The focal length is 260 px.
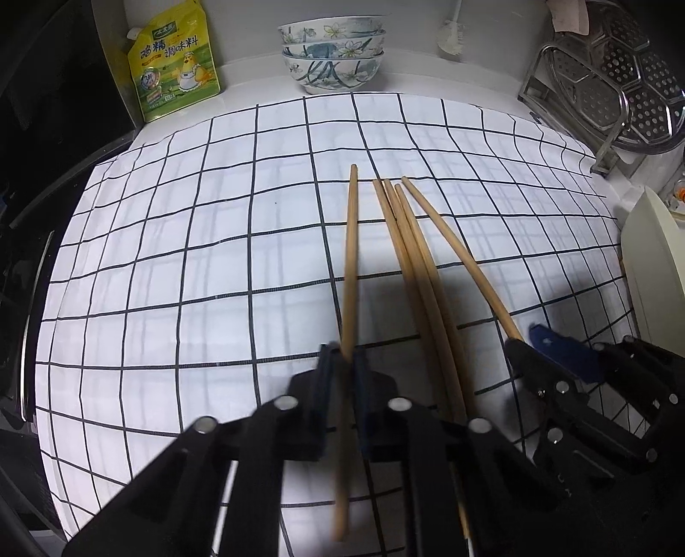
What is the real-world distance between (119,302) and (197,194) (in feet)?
0.328

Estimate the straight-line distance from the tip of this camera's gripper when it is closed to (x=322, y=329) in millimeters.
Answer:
17

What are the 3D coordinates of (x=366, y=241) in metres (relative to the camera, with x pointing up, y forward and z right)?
(0.028, 0.156, 0.015)

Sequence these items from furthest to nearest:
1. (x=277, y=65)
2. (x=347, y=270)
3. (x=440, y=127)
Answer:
(x=277, y=65), (x=440, y=127), (x=347, y=270)

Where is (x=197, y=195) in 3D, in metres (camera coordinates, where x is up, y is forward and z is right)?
(0.071, 0.171, -0.111)

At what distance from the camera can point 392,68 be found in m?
0.294

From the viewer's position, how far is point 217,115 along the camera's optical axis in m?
0.238

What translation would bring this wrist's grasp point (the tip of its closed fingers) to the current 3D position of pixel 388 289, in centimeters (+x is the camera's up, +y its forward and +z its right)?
(3.3, 1.3, 2.6)

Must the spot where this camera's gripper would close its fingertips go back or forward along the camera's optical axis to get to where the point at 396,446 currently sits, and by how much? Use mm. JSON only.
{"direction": "back", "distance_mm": 65}

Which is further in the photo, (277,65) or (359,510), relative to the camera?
(277,65)

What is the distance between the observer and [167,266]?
146mm

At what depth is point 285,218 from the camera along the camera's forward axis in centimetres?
16.2

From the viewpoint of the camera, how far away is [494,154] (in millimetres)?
212

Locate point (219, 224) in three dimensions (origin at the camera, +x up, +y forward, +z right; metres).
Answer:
(0.043, 0.160, -0.082)

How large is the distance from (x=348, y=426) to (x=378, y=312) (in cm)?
6.0

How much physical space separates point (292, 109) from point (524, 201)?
23.0 centimetres

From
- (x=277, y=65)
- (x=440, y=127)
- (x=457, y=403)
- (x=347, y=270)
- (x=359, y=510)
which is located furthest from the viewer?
(x=277, y=65)

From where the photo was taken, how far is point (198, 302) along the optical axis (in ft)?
0.449

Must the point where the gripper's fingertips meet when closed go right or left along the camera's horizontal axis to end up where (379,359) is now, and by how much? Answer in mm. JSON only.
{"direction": "right", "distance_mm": 19}

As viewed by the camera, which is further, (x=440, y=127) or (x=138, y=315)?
(x=440, y=127)

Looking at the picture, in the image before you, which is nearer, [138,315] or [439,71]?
[138,315]

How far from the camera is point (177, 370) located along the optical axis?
11.9 cm

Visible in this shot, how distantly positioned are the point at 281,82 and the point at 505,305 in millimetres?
372

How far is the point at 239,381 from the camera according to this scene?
0.120 meters

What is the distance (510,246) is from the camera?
0.162 meters

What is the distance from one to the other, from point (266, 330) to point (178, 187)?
0.149 m
